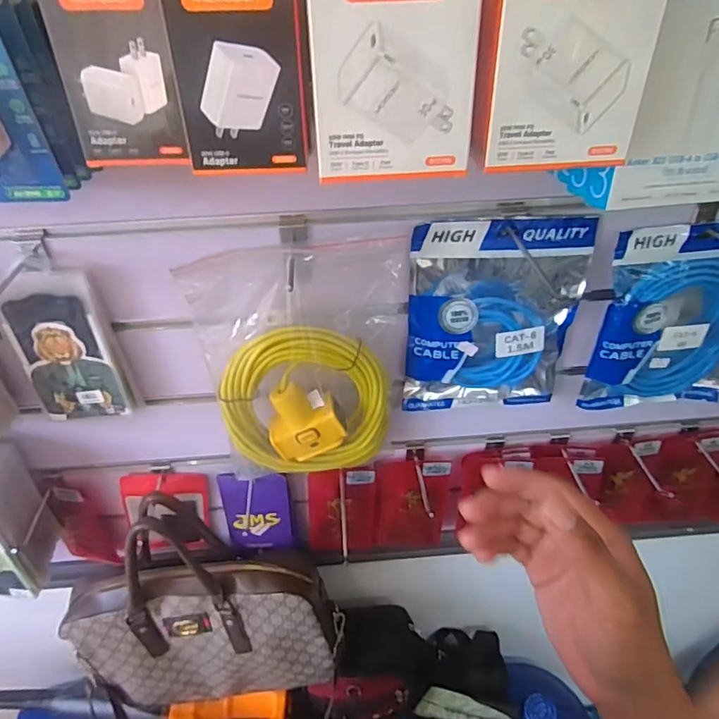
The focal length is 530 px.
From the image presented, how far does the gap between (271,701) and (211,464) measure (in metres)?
0.490

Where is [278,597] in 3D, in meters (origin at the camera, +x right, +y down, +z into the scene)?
(-0.104, 0.308, 0.680)

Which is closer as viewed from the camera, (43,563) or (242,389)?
(242,389)

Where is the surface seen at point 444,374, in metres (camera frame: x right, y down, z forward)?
(0.093, 0.017, 0.574)

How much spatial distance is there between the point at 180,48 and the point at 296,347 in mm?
265

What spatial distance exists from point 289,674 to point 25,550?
0.417 m

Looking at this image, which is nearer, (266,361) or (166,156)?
(166,156)

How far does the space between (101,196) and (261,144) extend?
243 mm

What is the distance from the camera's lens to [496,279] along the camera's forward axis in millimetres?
524

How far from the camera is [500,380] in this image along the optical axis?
58.3 cm

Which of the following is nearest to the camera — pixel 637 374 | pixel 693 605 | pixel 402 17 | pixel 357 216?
pixel 402 17

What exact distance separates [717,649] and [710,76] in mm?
1181

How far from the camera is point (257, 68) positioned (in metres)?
0.295

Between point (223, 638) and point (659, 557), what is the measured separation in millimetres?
907

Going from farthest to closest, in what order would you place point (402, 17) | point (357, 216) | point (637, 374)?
point (637, 374) → point (357, 216) → point (402, 17)

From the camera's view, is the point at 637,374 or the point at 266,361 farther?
the point at 637,374

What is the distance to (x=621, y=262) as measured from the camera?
0.514 metres

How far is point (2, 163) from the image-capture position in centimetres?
34.8

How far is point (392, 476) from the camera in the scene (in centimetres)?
69.2

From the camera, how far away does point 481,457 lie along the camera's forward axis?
68.7cm

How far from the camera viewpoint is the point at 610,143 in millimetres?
289

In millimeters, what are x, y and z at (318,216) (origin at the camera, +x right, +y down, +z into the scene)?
(-37, -132, 485)

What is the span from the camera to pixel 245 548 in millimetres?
724
